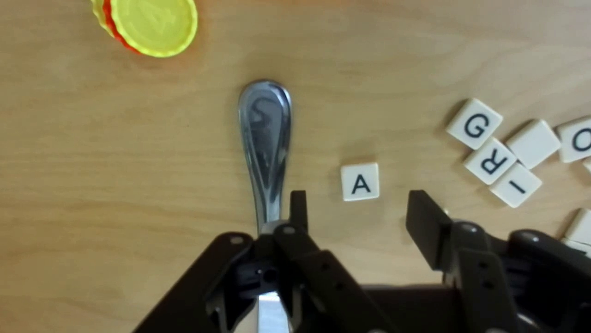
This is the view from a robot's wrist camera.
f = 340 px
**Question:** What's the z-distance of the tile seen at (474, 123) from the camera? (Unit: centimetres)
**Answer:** Maybe 15.7 cm.

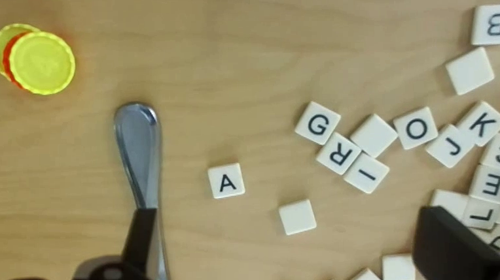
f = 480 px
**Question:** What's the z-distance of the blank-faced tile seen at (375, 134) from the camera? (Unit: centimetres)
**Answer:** Maybe 25.7 cm.

